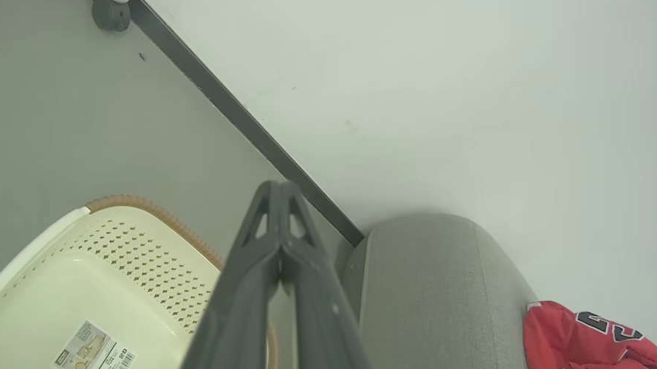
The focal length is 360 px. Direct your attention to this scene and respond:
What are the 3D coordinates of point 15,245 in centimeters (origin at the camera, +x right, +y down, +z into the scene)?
(-37.1, 7.4, 37.1)

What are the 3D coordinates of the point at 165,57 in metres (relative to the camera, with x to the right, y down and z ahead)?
(-0.323, -0.256, 0.675)

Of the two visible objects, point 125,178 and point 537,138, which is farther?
point 537,138

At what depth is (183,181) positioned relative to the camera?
610mm

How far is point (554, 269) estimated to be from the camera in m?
0.911

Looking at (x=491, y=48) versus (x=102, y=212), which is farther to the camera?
(x=491, y=48)

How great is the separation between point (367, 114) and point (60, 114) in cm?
52.7

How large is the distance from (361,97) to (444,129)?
0.550 feet

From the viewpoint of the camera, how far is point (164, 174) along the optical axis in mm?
580

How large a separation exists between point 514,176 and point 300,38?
0.495m

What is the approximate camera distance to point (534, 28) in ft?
1.888

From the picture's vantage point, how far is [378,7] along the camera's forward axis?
582 millimetres

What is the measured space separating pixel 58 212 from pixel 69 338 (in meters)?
0.159

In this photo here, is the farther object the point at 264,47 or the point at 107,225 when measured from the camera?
the point at 264,47

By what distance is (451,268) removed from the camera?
2.230 feet

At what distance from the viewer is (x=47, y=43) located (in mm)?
481

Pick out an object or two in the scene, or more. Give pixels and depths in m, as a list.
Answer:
- sofa (436, 311): 0.630 m
- jersey (599, 356): 0.584 m
- cream basket (149, 252): 0.431 m

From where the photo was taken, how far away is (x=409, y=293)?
2.234 ft
